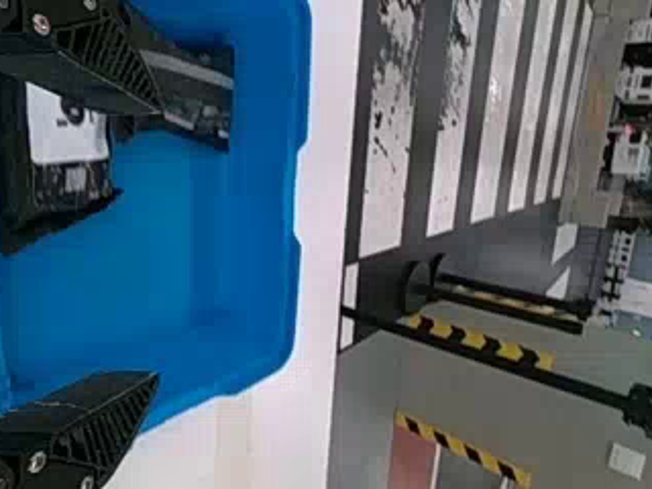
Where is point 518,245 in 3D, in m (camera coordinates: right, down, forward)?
(1.945, 0.010, 4.471)

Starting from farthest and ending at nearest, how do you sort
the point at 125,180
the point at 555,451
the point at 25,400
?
the point at 555,451 → the point at 125,180 → the point at 25,400

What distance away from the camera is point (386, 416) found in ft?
8.69

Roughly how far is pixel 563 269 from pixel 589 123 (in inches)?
92.85

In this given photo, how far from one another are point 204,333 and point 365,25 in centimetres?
171.6

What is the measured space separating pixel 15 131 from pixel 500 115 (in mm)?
3537

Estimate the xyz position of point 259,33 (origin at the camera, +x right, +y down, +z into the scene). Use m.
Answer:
(-0.054, -0.171, 0.355)

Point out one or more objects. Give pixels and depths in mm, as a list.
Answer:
- labelled packet (72,188): 262 mm

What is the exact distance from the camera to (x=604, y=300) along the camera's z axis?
10839mm

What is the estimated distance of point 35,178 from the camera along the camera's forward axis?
0.24 metres

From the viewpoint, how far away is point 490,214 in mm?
3574

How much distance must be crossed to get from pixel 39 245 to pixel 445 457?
13.236ft

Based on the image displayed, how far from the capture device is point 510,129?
139.98 inches

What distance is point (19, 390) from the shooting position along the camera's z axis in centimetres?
28.2

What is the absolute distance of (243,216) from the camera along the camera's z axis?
396 millimetres

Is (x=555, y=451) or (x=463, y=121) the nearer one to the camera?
(x=555, y=451)

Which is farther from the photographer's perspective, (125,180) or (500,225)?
(500,225)

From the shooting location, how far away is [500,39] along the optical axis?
3.01 metres
